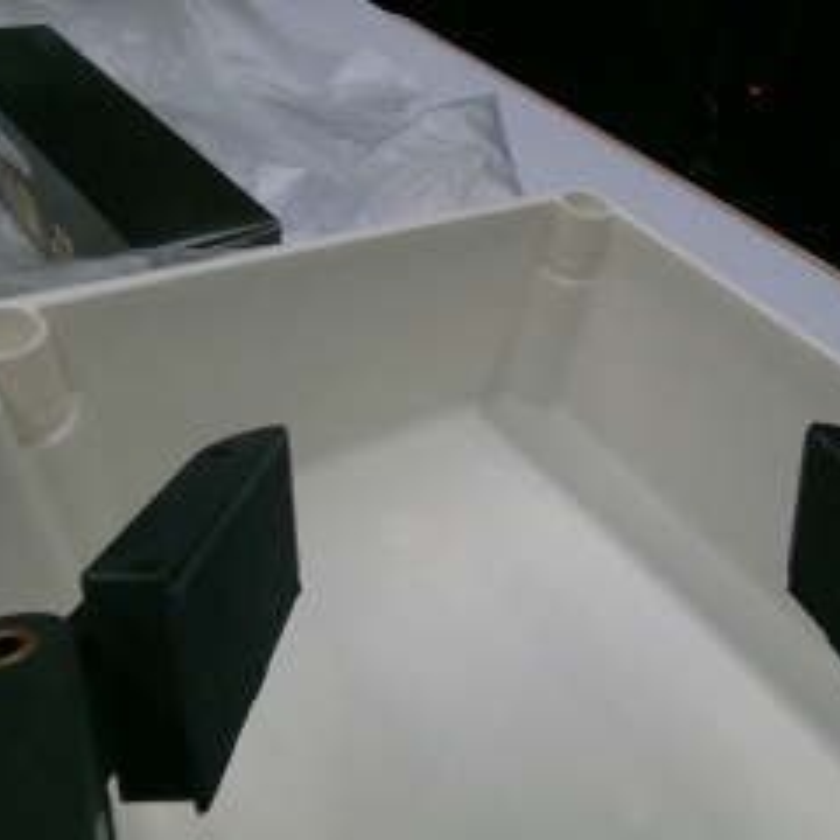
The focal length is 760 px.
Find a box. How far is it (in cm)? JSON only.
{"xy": [106, 183], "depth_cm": 24.5}
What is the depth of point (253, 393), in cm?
21.4
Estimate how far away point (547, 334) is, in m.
0.275
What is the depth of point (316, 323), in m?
0.215
